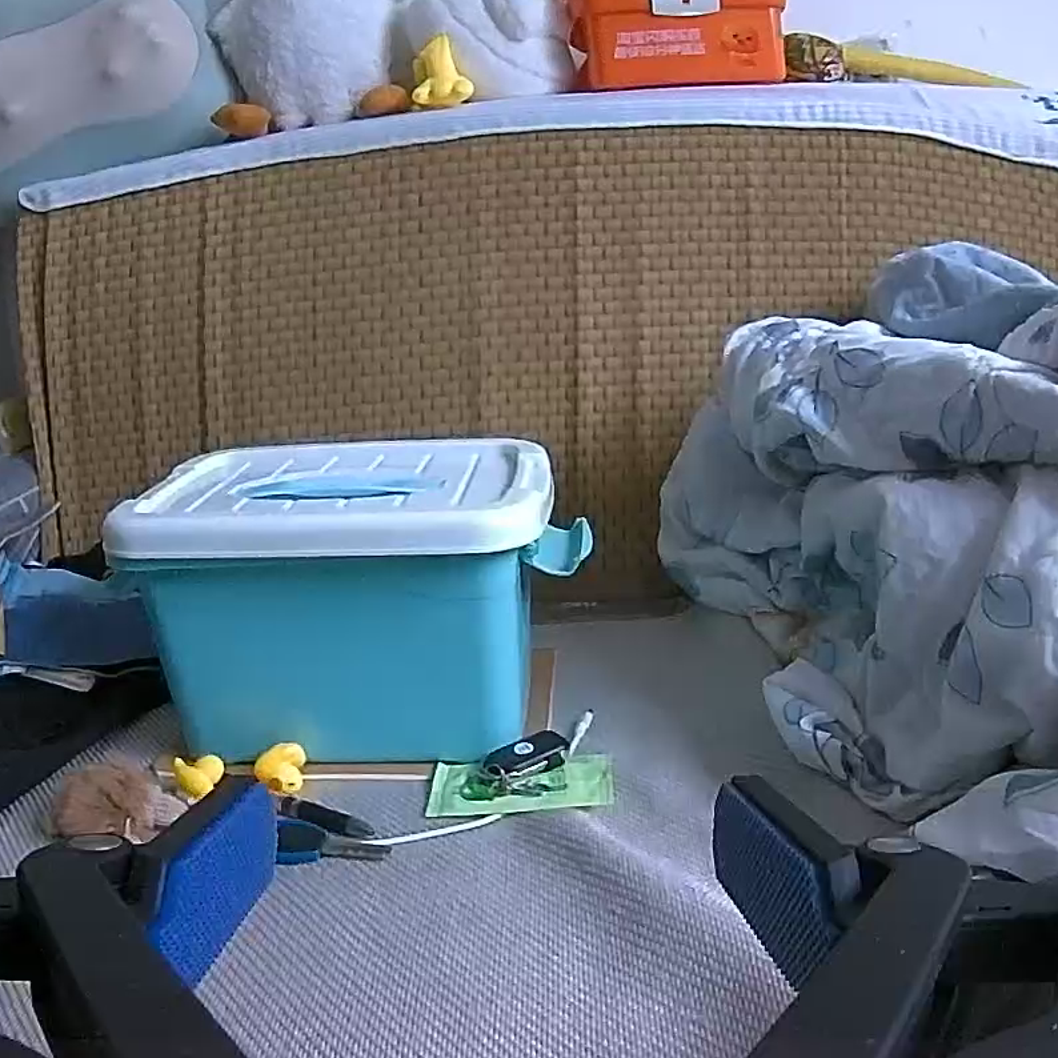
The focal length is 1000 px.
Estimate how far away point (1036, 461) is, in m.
0.473
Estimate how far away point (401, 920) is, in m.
0.455
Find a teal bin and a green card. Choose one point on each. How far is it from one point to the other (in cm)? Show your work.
Teal bin: pixel (339, 598), depth ~ 56.1 cm
Green card: pixel (582, 778), depth ~ 56.5 cm
Difference across the image ~ 17.4 cm
Depth difference = 56.5 - 56.1 = 0.4 cm
Total distance = sqrt(difference across the image**2 + depth difference**2) = sqrt(17.4**2 + 0.4**2) = 17.4 cm
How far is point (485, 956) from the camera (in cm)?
42.7
